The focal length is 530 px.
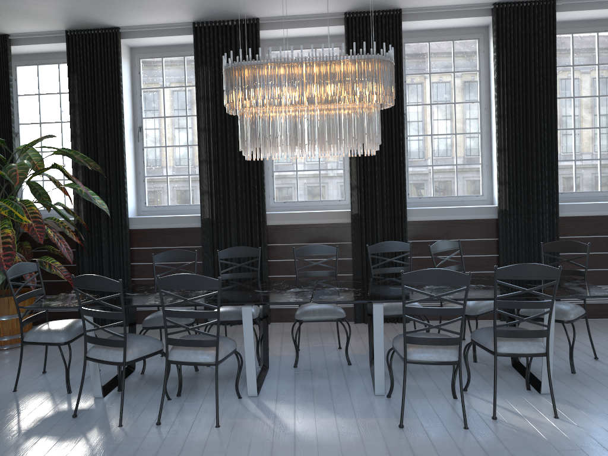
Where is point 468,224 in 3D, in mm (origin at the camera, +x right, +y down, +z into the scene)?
(1742, 183, 5584)

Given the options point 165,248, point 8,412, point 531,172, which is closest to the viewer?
point 8,412

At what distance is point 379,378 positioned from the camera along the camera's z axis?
360cm

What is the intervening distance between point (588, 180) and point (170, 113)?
15.7 feet

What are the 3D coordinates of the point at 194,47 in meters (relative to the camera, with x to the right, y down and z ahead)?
(-1.18, -1.72, 5.68)

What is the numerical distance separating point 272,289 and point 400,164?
2.28m

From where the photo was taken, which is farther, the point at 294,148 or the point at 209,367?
the point at 209,367

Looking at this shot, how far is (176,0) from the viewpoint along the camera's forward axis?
16.6 ft

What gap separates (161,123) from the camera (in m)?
6.21

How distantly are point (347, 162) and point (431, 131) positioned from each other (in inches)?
39.9

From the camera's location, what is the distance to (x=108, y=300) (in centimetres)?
380

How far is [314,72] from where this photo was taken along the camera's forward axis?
3681 millimetres

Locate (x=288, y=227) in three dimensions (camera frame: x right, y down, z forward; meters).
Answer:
(-0.17, 0.23, 5.74)

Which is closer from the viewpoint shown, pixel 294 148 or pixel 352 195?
pixel 294 148

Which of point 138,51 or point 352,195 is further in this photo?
point 138,51

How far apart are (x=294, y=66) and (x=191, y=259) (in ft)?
6.51

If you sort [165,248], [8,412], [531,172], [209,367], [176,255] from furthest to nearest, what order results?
1. [165,248]
2. [531,172]
3. [176,255]
4. [209,367]
5. [8,412]

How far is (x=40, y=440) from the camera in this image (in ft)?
10.3

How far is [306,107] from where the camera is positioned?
3763 millimetres

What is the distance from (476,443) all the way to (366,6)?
13.8 ft

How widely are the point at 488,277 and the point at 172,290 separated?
250cm

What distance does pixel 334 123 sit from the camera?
3.74 m

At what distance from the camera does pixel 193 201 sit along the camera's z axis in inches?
244
